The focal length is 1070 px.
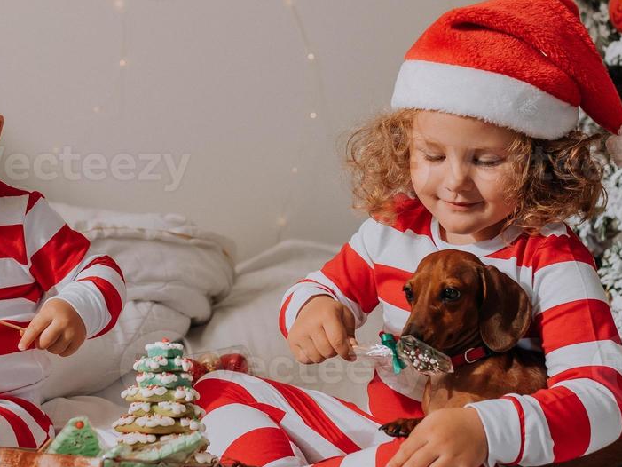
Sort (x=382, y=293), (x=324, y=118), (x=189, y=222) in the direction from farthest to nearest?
(x=324, y=118) → (x=189, y=222) → (x=382, y=293)

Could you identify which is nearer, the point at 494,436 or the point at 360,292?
the point at 494,436

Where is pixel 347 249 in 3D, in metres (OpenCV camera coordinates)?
(0.04, 0.02, 1.36)

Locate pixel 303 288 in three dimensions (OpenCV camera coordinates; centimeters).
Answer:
(-1, 7, 133)

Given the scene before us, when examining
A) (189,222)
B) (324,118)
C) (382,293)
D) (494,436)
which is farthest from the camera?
(324,118)

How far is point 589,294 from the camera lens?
121cm

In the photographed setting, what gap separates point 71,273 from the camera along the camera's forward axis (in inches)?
53.6

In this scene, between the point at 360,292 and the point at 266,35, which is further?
the point at 266,35

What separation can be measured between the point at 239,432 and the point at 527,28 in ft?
1.89

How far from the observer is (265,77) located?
2.41m

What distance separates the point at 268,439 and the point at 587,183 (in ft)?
1.56

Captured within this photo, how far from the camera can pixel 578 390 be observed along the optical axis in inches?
45.1

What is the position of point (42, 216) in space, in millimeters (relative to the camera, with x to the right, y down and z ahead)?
(-352, -22, 1383)

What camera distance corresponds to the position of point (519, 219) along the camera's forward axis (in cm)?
124

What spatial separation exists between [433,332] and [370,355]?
104mm

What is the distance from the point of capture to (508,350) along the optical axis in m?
1.23

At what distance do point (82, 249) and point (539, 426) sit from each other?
2.03 ft

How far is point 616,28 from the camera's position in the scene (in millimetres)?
1899

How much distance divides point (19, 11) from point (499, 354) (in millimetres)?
1472

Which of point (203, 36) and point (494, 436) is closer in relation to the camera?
point (494, 436)

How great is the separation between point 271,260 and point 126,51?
1.85 feet

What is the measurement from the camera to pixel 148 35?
92.1 inches

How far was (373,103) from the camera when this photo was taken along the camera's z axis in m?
2.47
